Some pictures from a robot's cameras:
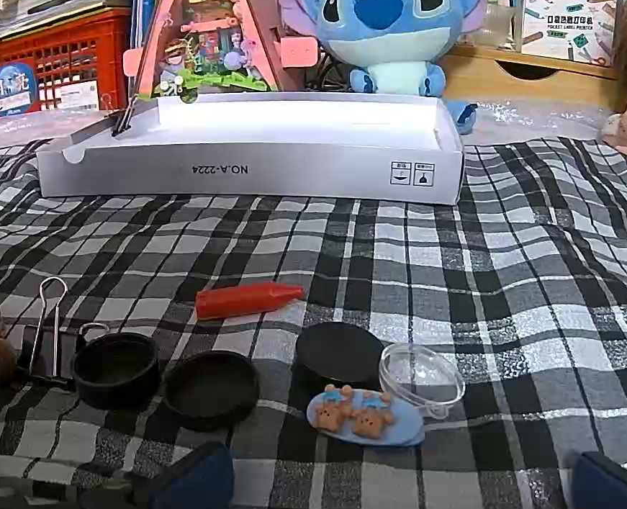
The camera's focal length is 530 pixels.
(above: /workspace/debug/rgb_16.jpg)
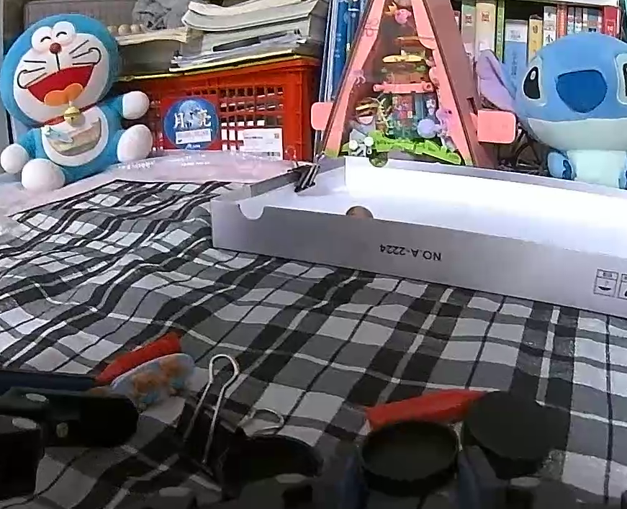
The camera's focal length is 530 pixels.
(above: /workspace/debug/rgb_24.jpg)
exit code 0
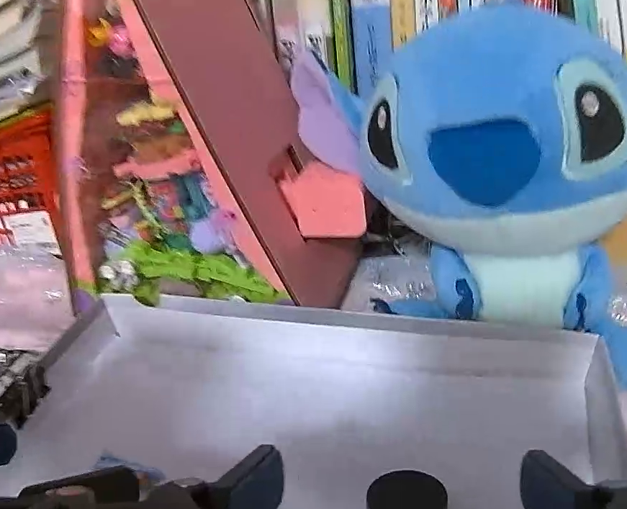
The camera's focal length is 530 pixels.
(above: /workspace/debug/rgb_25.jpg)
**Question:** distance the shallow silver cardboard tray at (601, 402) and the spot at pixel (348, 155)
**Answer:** Looks like 18.3 centimeters.

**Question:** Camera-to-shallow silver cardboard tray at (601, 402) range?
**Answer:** 21.2 centimeters, roughly.

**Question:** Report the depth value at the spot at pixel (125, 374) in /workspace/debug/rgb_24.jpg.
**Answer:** Maybe 20.8 centimeters.

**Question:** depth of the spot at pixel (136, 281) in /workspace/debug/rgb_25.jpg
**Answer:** Somewhere near 32.3 centimeters.

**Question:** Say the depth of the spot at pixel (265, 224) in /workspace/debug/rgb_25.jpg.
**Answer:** It's roughly 27.9 centimeters from the lens.

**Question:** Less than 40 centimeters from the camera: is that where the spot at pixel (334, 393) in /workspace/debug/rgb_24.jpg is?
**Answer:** Yes

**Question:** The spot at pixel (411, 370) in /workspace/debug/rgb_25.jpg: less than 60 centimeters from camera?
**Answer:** Yes

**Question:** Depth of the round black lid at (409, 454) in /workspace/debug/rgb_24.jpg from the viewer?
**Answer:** 13.9 centimeters from the camera.

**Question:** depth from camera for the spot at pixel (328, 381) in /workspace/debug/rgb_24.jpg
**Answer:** The camera is 21.6 centimeters from the spot at pixel (328, 381) in /workspace/debug/rgb_24.jpg.

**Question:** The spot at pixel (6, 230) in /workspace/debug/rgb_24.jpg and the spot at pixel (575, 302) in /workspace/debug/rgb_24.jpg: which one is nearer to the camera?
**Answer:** The spot at pixel (575, 302) in /workspace/debug/rgb_24.jpg, by the look of it.

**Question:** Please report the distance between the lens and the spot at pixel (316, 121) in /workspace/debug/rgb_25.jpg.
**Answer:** Around 30.3 centimeters.

